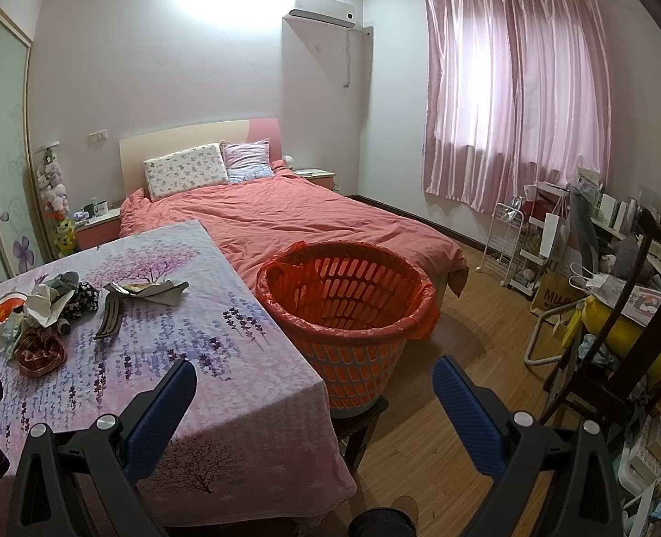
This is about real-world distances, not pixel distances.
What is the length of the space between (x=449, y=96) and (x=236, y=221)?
7.162ft

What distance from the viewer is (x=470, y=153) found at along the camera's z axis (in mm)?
2136

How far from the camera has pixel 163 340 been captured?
0.925 feet

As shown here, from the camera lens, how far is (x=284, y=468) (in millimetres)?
242

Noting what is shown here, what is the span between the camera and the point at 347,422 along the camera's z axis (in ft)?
1.45

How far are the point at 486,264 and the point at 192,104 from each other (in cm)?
284.2

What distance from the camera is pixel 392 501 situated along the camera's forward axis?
0.65 m

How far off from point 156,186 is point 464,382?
230.0 centimetres

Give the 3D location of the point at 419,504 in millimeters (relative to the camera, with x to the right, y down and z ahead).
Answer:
(292, 732, 629)

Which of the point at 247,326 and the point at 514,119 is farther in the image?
the point at 514,119

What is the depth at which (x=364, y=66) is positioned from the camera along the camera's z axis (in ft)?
9.02

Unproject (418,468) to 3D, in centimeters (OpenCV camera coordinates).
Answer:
(30.7, 66.7, 75.2)

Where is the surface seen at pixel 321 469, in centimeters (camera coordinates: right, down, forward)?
(-0.8, 23.1, 26.8)

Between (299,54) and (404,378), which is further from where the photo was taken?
(299,54)

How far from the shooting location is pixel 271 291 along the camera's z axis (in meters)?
0.44

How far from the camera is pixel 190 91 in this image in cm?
188.3

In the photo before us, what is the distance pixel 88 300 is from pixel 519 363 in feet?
5.38

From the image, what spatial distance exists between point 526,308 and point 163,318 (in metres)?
2.03

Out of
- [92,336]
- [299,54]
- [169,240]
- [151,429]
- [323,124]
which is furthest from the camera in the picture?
[323,124]

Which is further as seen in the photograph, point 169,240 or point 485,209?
point 485,209

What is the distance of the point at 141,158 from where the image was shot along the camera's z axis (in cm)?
180.7

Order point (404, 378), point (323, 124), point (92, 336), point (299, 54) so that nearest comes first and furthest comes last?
point (92, 336) → point (404, 378) → point (299, 54) → point (323, 124)

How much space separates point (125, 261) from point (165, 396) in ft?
1.70
